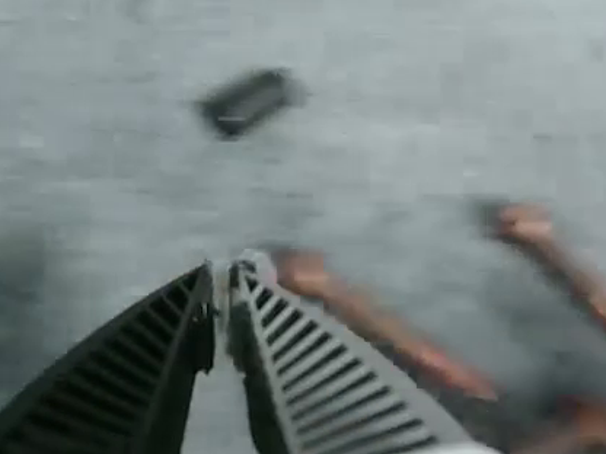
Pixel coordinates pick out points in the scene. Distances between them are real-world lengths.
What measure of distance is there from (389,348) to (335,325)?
0.368 feet

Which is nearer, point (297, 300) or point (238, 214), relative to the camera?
point (297, 300)

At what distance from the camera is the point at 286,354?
106mm

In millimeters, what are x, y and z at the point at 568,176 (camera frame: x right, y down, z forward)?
(110, -21, 282)

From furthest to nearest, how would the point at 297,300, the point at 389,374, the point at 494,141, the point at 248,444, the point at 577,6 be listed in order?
1. the point at 577,6
2. the point at 494,141
3. the point at 248,444
4. the point at 297,300
5. the point at 389,374

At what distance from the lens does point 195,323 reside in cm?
12.0

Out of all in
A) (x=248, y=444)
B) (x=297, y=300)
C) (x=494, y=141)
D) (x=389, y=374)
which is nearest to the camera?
(x=389, y=374)

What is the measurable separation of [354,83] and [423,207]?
0.065 meters

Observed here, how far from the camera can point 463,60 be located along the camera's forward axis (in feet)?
1.007

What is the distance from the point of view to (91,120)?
0.804ft

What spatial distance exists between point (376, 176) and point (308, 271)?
0.055 metres

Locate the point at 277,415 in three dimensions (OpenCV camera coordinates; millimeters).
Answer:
(-4, 26, 92)

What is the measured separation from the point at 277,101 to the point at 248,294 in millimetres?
147

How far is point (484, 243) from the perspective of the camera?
25.5 cm

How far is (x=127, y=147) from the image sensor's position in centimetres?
24.2

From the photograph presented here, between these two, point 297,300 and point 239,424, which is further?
point 239,424

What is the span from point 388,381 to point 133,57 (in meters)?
0.209

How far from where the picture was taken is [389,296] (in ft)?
0.769

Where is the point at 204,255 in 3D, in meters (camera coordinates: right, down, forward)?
(-0.034, 0.010, 0.227)

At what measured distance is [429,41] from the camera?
1.012 feet

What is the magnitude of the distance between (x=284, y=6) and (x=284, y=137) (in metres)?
0.078

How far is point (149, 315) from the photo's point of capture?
11.9 centimetres

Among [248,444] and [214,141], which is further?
[214,141]
